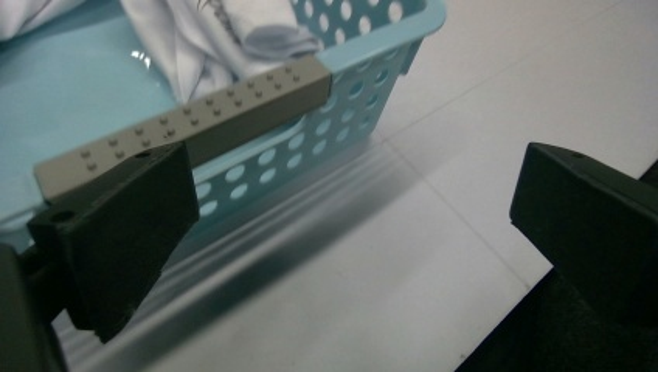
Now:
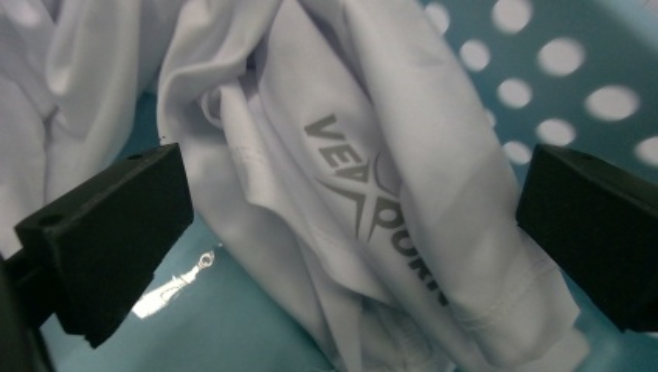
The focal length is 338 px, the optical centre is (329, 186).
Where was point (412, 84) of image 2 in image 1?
out of view
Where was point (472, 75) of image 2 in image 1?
out of view
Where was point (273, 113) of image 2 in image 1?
out of view
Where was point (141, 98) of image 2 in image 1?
out of view
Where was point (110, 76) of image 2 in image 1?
out of view
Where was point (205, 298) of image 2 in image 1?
[118, 72]
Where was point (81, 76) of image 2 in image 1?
out of view
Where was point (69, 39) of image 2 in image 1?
out of view
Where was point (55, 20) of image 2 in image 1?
out of view
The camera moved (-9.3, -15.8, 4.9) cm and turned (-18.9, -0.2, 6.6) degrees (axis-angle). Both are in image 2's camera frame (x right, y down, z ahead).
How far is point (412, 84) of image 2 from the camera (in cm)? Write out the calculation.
Match in image 1: out of view, so can't triangulate
Depth ≈ 8.6 cm
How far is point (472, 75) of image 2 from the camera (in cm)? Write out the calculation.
Match in image 1: out of view, so can't triangulate
Depth ≈ 9.7 cm
